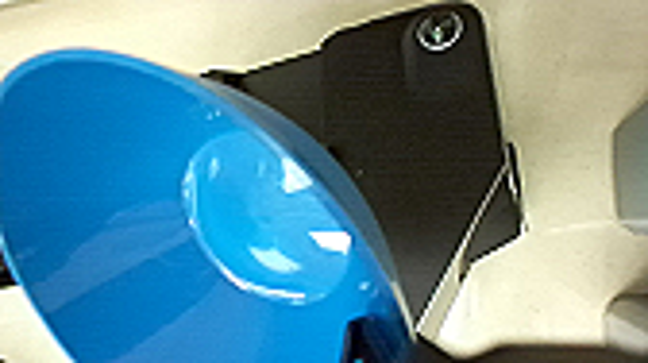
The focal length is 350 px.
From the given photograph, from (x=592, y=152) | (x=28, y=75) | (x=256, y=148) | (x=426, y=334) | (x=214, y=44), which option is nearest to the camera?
(x=28, y=75)

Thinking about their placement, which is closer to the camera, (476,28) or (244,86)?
(476,28)

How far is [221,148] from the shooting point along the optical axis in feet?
0.597

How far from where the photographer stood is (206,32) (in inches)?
40.12

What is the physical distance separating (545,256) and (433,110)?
1.233ft

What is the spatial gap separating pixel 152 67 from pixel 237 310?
0.138 meters

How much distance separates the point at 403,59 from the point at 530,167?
1.136 feet

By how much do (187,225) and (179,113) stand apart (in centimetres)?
6.8

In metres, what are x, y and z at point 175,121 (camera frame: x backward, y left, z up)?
(-0.166, 0.070, 0.028)

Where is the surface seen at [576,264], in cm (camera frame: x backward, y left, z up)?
(-59.1, -43.0, -14.1)

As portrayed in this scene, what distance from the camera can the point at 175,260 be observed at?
7.64 inches

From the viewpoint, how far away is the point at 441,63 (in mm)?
449

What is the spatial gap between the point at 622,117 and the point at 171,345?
751mm

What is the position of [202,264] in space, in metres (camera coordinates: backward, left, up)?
(-0.200, 0.069, -0.048)

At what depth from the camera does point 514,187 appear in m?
0.394

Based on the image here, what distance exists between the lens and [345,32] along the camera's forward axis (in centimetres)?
52.1

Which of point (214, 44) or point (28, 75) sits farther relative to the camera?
point (214, 44)

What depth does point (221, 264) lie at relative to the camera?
0.202 meters

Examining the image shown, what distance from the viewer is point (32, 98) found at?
137 mm

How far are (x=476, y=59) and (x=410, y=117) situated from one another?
0.345ft

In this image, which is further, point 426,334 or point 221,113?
point 426,334

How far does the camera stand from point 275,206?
18.3cm

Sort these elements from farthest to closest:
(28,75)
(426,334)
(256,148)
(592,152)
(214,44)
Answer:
1. (214,44)
2. (592,152)
3. (426,334)
4. (256,148)
5. (28,75)
